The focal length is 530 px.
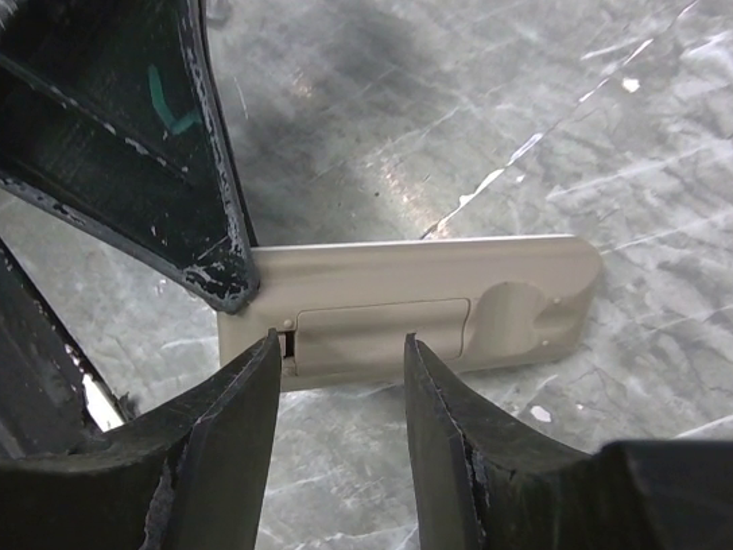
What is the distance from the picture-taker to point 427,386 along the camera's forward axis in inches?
4.18

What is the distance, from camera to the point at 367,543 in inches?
8.29

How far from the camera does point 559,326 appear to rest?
7.40 inches

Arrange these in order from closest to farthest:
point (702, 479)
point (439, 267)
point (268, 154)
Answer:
1. point (702, 479)
2. point (439, 267)
3. point (268, 154)

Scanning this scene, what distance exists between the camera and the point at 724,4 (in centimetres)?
22.6

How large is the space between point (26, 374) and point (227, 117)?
147 millimetres

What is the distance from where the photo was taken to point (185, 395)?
0.101 metres

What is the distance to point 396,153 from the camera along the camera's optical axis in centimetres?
23.1

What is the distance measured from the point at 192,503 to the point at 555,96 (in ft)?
0.707

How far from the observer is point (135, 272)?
23.6 cm

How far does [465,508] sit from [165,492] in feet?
0.121

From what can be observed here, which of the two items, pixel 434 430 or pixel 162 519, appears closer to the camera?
pixel 162 519

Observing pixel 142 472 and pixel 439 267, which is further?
pixel 439 267

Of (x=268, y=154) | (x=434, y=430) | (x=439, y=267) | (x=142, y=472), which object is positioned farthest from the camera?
(x=268, y=154)

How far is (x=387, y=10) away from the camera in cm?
24.1

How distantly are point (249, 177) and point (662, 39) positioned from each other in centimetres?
18.6

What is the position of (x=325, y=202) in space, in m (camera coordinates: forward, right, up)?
(0.231, -0.018, 0.031)

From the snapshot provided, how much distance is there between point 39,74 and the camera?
121 millimetres

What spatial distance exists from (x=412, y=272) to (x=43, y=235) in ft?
0.599

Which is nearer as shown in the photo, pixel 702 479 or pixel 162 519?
pixel 702 479

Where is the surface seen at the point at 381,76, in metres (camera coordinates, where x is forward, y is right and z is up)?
(0.237, 0.007, 0.088)

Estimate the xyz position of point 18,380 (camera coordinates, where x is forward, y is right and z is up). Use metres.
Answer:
(0.234, -0.157, -0.048)

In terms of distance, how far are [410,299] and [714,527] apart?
137 mm
